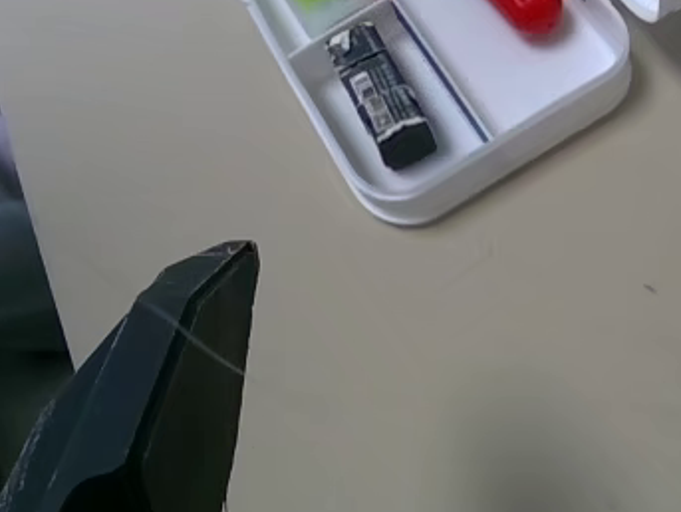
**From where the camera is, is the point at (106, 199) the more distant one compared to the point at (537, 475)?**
Yes

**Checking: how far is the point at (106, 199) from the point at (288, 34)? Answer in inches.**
3.1 inches

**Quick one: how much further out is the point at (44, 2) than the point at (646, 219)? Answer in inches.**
4.6 inches

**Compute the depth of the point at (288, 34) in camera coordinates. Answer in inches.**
10.2 inches

